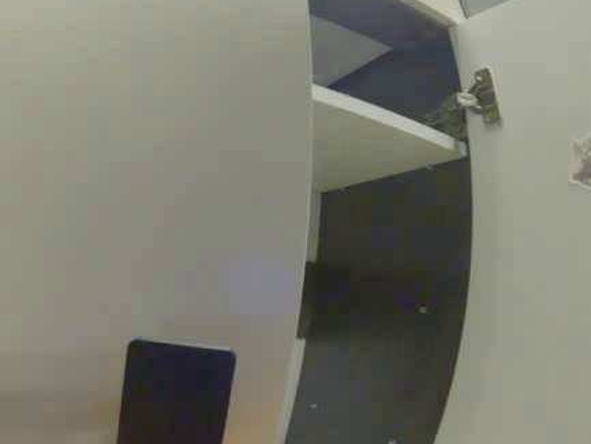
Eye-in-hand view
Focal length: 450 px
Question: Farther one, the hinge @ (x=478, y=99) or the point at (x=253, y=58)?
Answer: the hinge @ (x=478, y=99)

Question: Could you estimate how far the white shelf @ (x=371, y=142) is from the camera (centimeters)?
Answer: 37.9 centimeters

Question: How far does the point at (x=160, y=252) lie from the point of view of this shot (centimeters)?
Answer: 16.0 centimeters

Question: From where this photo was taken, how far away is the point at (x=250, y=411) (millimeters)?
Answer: 167 millimeters

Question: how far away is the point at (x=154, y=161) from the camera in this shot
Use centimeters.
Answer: 16.5 centimeters

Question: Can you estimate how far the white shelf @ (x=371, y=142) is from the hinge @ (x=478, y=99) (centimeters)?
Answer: 11.7 centimeters

